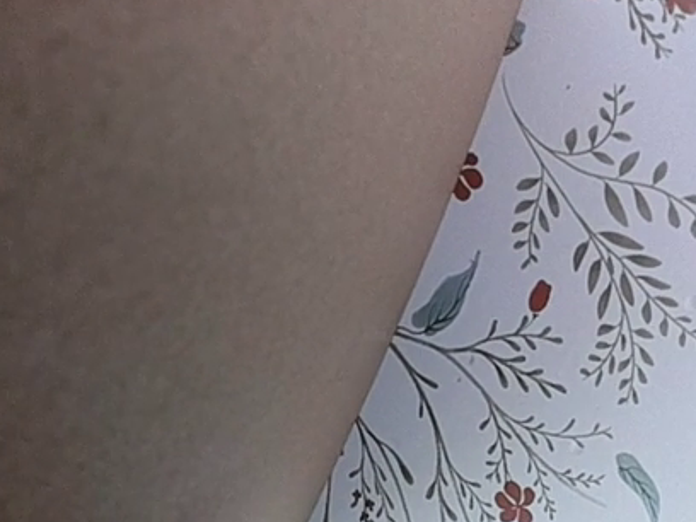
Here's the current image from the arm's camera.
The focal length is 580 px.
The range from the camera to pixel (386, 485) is nineteen centimetres.
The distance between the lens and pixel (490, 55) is seventeen centimetres.
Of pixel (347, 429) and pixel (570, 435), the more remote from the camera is pixel (347, 429).
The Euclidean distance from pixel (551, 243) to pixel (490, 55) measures six centimetres.
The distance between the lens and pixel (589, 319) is sixteen centimetres.
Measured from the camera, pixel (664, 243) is fifteen centimetres away.
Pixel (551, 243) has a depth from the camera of seventeen centimetres.
